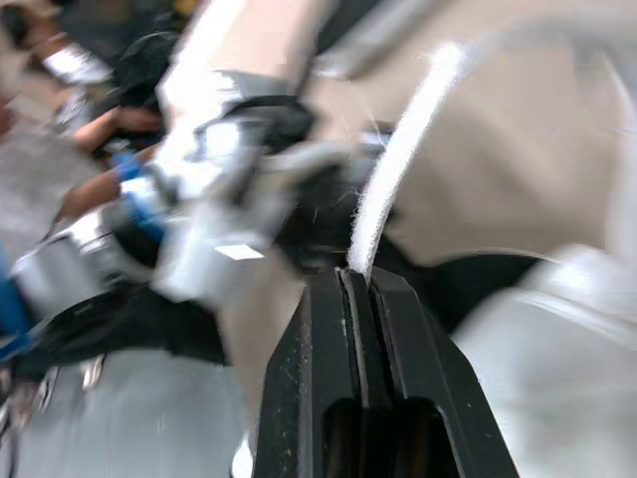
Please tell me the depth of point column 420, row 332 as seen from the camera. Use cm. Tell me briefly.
Along the camera's viewing axis, point column 420, row 332 is 6.5 cm out.
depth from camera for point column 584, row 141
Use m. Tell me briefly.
Point column 584, row 141 lies at roughly 0.172 m from the camera.
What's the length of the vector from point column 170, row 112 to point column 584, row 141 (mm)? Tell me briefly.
A string stretched from point column 170, row 112 to point column 584, row 141 would measure 642 mm.
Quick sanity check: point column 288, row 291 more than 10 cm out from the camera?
Yep.
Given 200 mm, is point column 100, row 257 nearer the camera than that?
Nope.
